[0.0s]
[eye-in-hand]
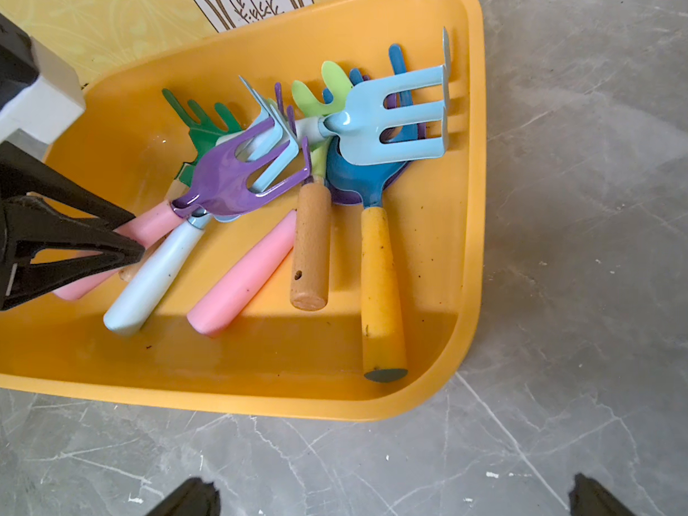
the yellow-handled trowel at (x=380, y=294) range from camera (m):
0.212
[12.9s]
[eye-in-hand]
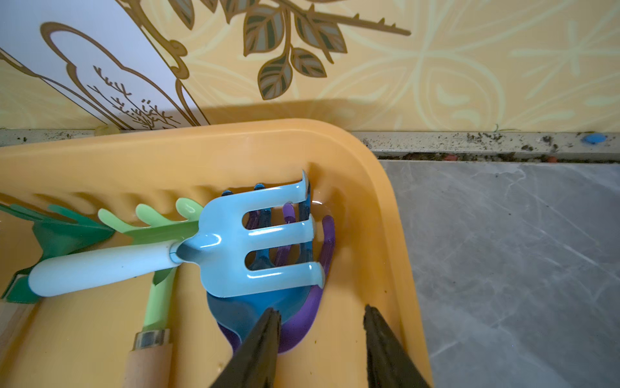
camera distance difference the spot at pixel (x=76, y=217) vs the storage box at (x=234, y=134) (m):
0.044
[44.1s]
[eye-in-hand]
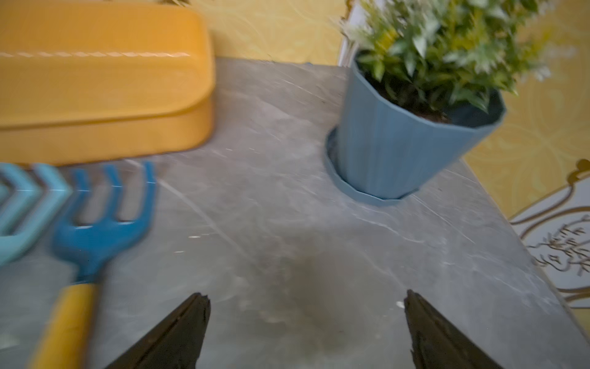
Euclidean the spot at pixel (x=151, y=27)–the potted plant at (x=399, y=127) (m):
0.398
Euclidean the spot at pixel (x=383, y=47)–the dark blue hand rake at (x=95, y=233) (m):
0.284
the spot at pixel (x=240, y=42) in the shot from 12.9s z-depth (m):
0.152
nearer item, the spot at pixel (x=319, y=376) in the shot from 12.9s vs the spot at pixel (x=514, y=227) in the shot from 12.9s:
spot at pixel (x=319, y=376) in the shot from 12.9s
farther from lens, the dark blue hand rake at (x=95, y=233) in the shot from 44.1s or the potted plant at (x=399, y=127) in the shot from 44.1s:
dark blue hand rake
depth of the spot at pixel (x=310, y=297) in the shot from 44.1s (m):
0.189
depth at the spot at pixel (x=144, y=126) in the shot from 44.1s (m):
0.199
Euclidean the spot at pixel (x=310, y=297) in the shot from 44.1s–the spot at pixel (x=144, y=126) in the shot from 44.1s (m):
0.219
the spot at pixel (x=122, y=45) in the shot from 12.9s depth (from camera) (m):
0.159
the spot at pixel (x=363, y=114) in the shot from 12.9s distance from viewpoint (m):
0.199
